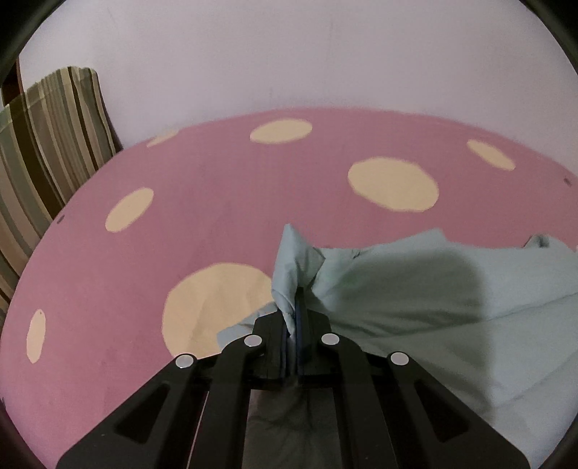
Depth estimate for the spot at pixel 283,91, please.
A: 0.28m
B: 0.42m
C: 0.19m
D: 0.63m
B
Distance, the spot at pixel 283,91 to the spot at pixel 375,270?
A: 0.32m
B: 0.68m
C: 0.46m
D: 0.22m
C
Which is further into the scene, the spot at pixel 432,362 or the spot at pixel 131,278?
A: the spot at pixel 432,362
B: the spot at pixel 131,278
B
Length of the straight line joining the spot at pixel 155,360 and the spot at pixel 131,278?
A: 0.06m
B: 0.10m
C: 0.03m
B
Length of the straight line joining the spot at pixel 326,360 and the spot at pixel 139,166?
A: 0.12m
B: 0.19m
C: 0.32m
D: 0.52m
D
How far is the spot at pixel 155,360 from where the picture was taken?
A: 0.01m
B: 0.03m
C: 0.06m
D: 0.13m
D
does the spot at pixel 375,270 sit closer to the lens than the spot at pixel 326,360 does
A: Yes
B: No
B
